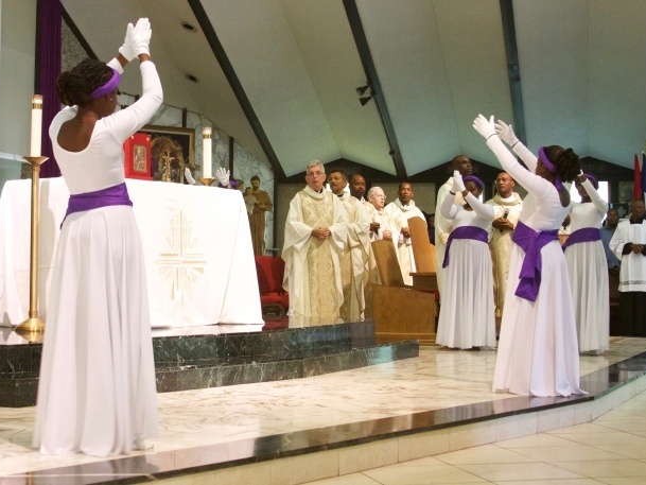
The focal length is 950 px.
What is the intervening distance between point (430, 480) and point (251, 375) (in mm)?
2460

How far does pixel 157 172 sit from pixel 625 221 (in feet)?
27.5

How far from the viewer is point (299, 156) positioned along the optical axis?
843 inches

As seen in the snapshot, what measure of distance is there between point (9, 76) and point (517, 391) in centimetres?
1039

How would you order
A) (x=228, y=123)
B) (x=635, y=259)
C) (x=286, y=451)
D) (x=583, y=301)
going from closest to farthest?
(x=286, y=451), (x=583, y=301), (x=635, y=259), (x=228, y=123)

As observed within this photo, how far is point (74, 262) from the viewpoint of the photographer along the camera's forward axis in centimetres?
418

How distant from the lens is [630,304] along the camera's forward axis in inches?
525

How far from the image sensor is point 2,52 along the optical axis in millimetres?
13862

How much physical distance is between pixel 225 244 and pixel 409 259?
5.65 metres

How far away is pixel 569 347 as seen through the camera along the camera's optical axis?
6232 mm

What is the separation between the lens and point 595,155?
20555mm

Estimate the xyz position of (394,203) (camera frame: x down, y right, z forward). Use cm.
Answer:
(-54, 98, 1313)

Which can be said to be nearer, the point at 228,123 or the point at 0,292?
the point at 0,292

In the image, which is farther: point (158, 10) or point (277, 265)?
point (158, 10)

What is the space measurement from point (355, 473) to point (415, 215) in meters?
8.09

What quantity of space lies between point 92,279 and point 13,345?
1726 millimetres

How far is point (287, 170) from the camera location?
71.8 feet

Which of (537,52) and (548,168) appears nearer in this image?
(548,168)

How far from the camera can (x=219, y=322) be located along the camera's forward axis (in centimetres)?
760

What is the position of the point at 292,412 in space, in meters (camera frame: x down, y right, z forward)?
(0.96, -0.17, 5.39)

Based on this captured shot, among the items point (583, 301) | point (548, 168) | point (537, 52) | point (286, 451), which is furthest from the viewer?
point (537, 52)

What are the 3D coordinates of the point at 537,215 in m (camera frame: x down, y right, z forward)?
(-0.17, 1.41, 6.28)

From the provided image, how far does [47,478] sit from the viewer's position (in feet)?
11.7
